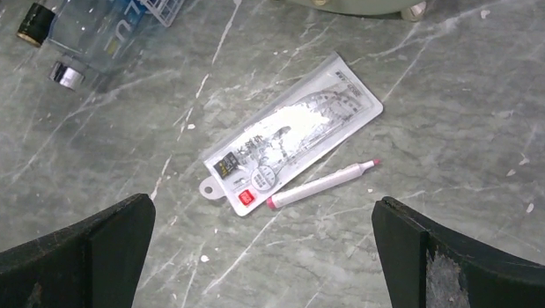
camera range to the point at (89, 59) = 427 millimeters
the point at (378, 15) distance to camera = 367 millimeters
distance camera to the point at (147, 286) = 383 millimeters
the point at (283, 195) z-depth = 360 millimeters
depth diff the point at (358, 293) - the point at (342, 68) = -59 millimeters
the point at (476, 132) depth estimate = 336 millimeters
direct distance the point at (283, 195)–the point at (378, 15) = 196 millimeters
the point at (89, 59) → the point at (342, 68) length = 279 millimeters
